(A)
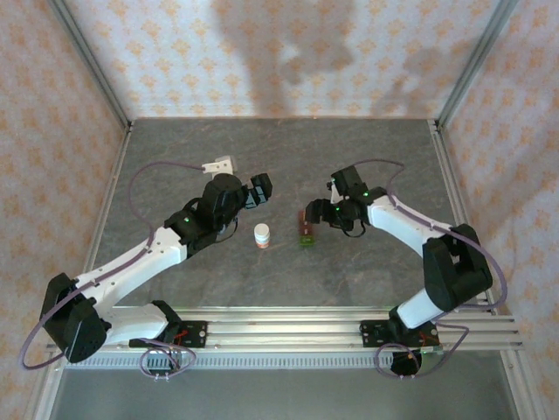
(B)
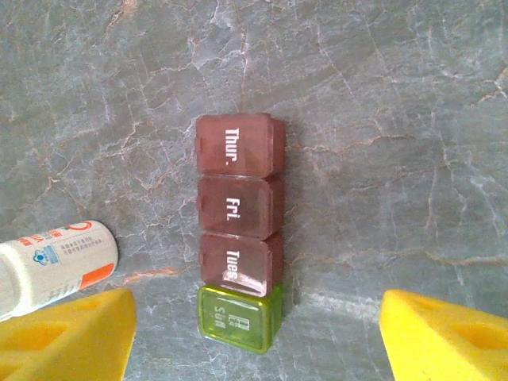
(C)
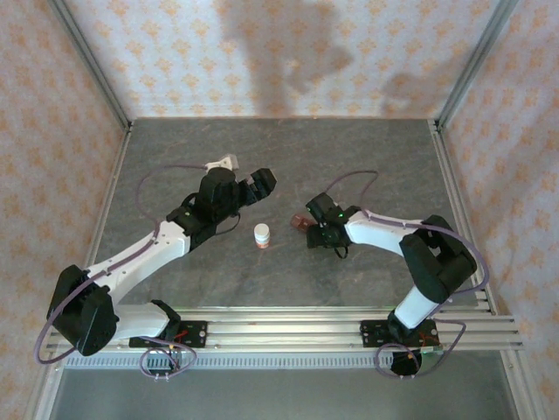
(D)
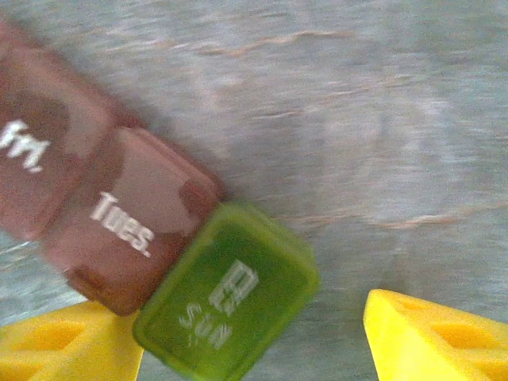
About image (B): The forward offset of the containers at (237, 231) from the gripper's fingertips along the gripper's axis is 5.6 centimeters.
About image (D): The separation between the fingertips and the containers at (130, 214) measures 4.8 centimeters.
